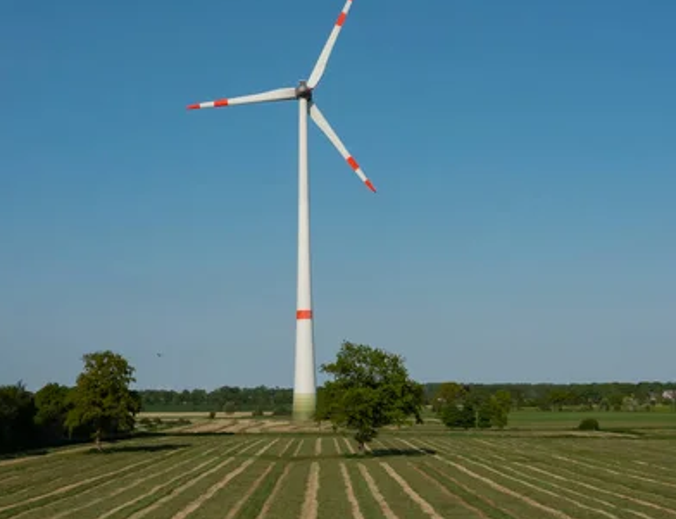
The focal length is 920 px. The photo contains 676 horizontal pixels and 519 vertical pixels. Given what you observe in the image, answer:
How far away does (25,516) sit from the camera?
48.8 metres

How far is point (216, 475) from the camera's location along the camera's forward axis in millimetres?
72439

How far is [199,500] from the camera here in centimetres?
5359

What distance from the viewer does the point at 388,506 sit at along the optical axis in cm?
4988

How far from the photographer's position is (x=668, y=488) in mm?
59427

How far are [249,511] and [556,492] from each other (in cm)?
1981

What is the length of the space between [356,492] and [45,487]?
23.0m

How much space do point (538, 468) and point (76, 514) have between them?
42023 mm

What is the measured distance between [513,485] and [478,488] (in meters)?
3.40

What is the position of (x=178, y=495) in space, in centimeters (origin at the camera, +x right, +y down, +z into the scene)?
(-972, 1440, 5686)

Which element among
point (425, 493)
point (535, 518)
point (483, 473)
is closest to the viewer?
point (535, 518)

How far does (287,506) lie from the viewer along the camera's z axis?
166 feet

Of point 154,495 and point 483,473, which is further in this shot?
point 483,473

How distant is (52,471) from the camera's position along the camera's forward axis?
262 feet

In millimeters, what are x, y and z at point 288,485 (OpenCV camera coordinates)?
(-3322, 15278, 63044)

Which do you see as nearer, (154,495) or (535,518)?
(535,518)

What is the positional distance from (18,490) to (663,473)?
156 feet

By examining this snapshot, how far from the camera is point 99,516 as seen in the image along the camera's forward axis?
47.5 metres

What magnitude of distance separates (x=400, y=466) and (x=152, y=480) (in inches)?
843

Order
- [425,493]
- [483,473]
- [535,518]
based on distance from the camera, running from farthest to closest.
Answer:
[483,473] > [425,493] > [535,518]

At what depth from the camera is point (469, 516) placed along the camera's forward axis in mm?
45196

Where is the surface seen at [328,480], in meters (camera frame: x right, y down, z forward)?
(-0.67, 15.73, 66.40)

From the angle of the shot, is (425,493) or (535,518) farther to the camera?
(425,493)
